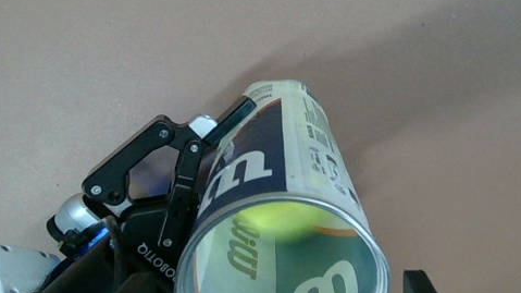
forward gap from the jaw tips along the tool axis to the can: 0.026 m
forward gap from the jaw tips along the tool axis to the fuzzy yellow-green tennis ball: 0.052 m
